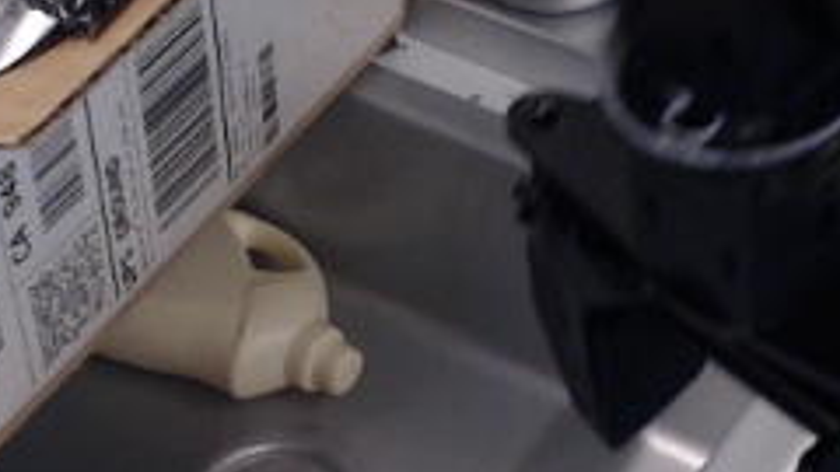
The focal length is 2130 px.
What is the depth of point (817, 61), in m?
0.289
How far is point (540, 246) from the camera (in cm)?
36.3
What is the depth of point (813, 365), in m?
0.324
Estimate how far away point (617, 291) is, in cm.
36.9
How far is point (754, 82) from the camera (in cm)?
28.4
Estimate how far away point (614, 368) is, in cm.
38.4
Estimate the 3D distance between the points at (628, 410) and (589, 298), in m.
0.041
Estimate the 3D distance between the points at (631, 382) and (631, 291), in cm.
3.0
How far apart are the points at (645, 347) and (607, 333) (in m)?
0.016
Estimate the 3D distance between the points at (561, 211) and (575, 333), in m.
0.022
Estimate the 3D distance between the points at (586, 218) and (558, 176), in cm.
1.1
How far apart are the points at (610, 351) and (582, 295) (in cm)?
2.2
